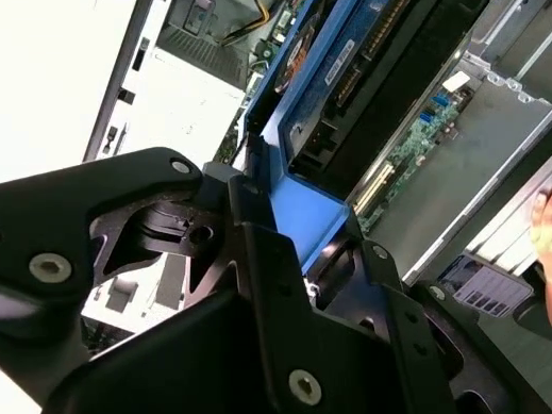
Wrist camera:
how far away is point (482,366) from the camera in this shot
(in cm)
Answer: Roughly 10.0 cm.
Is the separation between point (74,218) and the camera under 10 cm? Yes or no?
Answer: Yes.
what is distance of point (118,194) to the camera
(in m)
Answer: 0.087 m.
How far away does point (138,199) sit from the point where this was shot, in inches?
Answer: I'd say 3.6 in.
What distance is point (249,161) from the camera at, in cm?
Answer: Somewhere near 14.4 cm.
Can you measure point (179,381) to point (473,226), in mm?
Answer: Looks like 398 mm.
